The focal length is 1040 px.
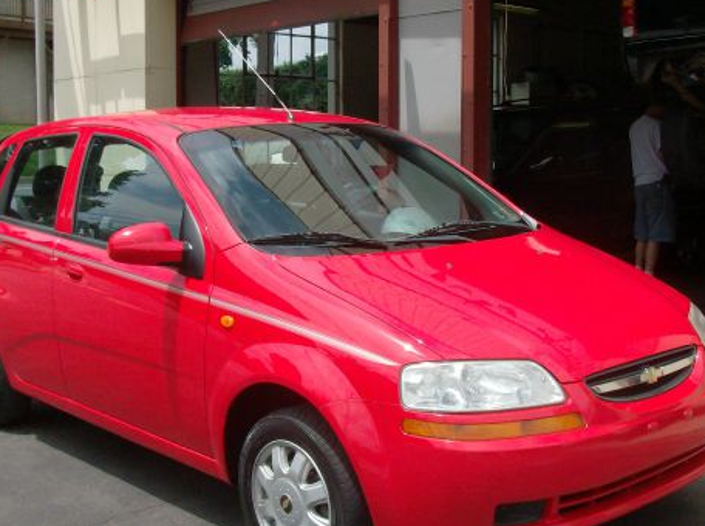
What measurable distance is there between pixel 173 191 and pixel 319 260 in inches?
33.2

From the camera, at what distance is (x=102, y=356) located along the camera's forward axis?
456cm

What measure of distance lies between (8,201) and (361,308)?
2.85 meters

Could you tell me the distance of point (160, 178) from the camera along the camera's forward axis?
4474 mm

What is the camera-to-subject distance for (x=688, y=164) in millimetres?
10131

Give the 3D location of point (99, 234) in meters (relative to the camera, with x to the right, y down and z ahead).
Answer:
(-1.16, -0.13, 4.72)

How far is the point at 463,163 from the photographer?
331 inches

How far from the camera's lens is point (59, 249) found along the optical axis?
4.86m

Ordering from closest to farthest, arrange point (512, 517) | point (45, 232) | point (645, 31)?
point (512, 517), point (45, 232), point (645, 31)

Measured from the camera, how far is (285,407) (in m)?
3.74

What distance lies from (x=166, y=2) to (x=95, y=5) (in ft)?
4.43

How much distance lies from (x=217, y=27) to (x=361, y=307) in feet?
28.4

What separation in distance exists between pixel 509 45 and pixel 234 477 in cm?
1028

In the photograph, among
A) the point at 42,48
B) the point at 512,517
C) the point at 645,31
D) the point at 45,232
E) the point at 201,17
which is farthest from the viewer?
the point at 42,48

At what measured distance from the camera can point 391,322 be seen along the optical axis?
136 inches

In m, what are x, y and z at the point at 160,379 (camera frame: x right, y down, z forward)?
(-0.79, 0.48, 4.22)

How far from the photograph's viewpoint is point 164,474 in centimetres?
495

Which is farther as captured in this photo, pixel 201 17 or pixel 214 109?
pixel 201 17

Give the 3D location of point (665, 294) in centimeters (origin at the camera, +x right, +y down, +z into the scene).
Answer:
(124, 13, 414)

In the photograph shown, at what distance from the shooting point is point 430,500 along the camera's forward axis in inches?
129

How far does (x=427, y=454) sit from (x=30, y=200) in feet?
9.97

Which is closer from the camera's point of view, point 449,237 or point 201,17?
point 449,237
